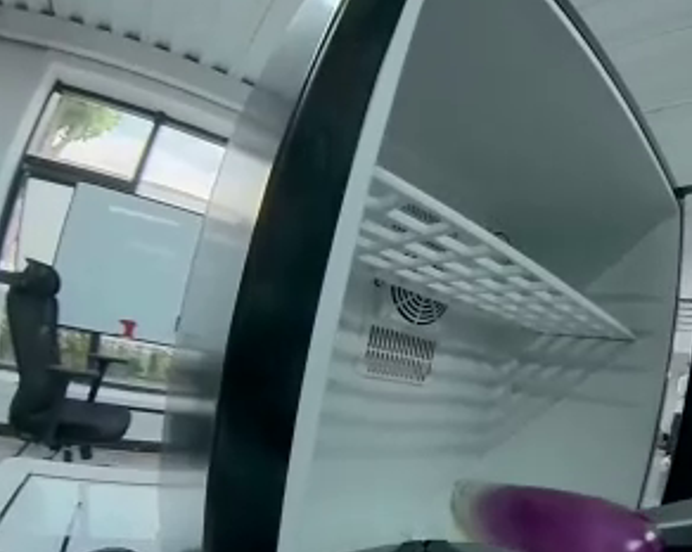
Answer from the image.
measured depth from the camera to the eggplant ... 0.107 m
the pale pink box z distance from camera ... No pale pink box in this image
